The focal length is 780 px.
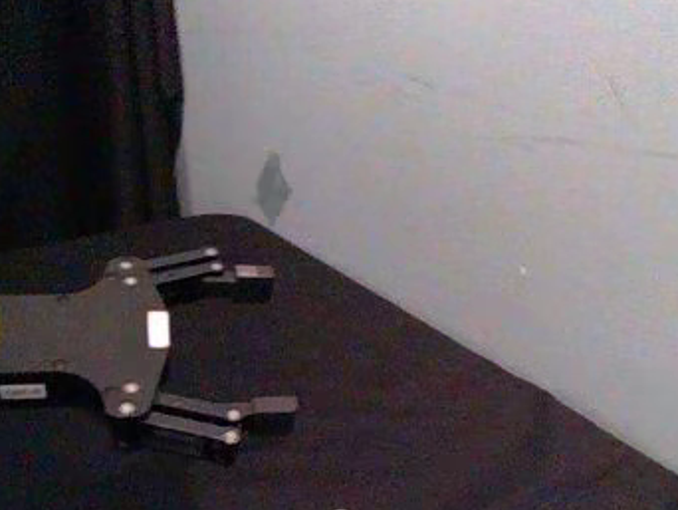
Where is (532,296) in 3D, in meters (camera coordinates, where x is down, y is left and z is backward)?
(0.029, -0.131, -0.535)

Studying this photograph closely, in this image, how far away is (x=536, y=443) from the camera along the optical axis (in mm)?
475

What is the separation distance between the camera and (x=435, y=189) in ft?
1.96

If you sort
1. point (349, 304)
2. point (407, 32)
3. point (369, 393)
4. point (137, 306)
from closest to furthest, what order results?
1. point (137, 306)
2. point (369, 393)
3. point (407, 32)
4. point (349, 304)

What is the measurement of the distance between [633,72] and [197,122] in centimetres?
57.2

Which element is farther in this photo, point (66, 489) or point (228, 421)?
point (66, 489)

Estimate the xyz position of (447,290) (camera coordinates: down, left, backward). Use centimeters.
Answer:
(2.8, -8.3, -60.8)

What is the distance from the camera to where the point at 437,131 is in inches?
22.92

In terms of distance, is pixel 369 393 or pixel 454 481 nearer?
pixel 454 481

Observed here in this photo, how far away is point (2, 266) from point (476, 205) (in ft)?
1.46

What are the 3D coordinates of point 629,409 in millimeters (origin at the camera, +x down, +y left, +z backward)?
(97, -180, -485)

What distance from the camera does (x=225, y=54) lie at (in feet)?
2.69

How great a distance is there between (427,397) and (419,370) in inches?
1.40

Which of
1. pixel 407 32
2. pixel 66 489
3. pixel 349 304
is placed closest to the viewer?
pixel 66 489

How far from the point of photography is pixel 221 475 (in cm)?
44.9

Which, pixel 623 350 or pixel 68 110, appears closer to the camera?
pixel 623 350

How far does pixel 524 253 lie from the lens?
53.4 cm

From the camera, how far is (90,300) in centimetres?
33.1

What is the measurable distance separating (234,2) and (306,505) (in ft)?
1.74

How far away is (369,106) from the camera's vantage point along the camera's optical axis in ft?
2.10

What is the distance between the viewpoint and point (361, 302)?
2.162 feet

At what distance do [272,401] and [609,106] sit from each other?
0.894ft

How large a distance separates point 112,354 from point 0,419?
0.23 meters
